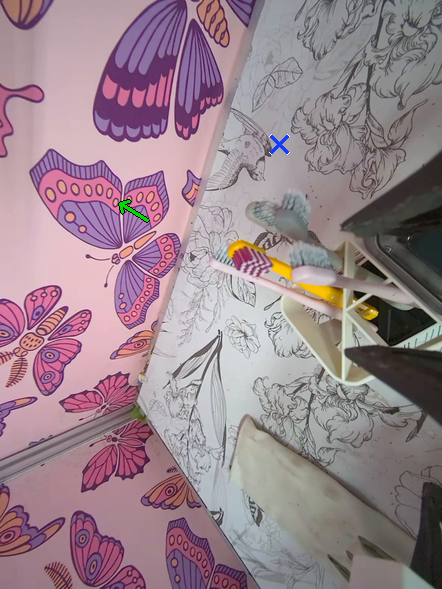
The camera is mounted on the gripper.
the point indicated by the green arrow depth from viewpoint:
362 millimetres
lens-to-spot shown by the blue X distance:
303 millimetres
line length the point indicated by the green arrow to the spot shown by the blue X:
219 millimetres
